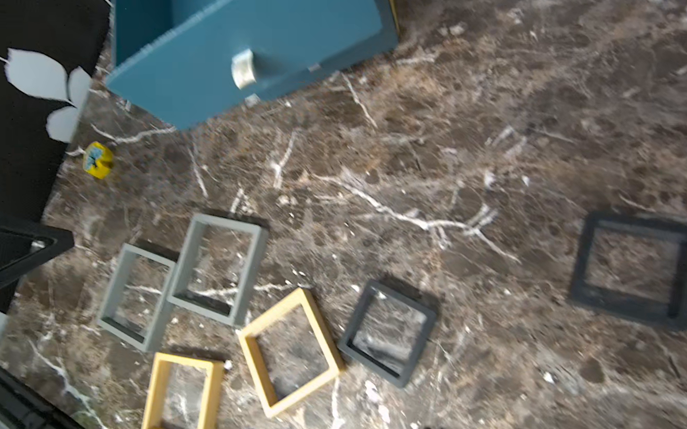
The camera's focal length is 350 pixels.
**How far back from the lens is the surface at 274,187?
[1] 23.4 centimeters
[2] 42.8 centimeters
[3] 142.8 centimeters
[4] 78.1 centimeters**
[2]

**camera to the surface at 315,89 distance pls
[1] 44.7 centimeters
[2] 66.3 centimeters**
[1]

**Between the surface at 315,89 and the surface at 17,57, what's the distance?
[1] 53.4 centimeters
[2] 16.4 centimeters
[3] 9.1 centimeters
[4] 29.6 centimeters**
[1]

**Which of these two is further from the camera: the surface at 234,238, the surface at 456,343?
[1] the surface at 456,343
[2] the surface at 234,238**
[2]

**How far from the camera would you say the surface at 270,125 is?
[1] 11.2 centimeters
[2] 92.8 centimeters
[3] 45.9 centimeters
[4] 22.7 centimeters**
[3]

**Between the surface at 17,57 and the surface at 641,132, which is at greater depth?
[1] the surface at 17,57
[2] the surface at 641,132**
[1]

